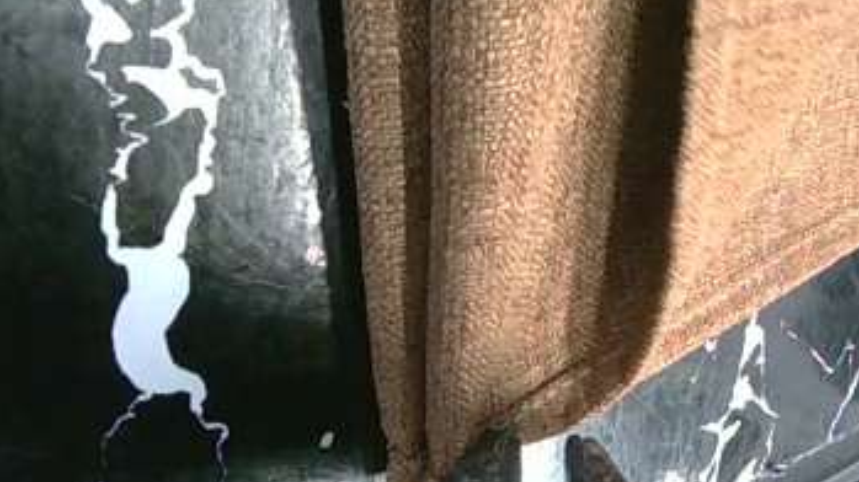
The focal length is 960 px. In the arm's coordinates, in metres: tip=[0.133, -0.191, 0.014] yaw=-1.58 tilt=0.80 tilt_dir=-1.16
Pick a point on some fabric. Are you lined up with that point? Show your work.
Fabric: at (705, 3)
Spot straight below the gripper: (519, 446)
Error right in the picture ≈ 0.030 m
Error up in the picture ≈ 0.064 m
Picture right, in the arm's axes = (cos(yaw), sin(yaw)) = (cos(-1.58), sin(-1.58)) = (-0.009, -1.000)
Picture up, in the arm's axes = (-sin(yaw), cos(yaw)) = (1.000, -0.009)
Move = error right * picture right + error up * picture up = 0.030 * (-0.009, -1.000) + 0.064 * (1.000, -0.009) = (0.064, -0.031) m
New position = tip + move = (0.133, -0.191) + (0.064, -0.031) = (0.197, -0.222) m
Length of the move = sqrt(0.064^2 + (-0.031)^2) = 0.071 m
Lined up (within 0.02 m)? 0.071 >= 0.02, so no
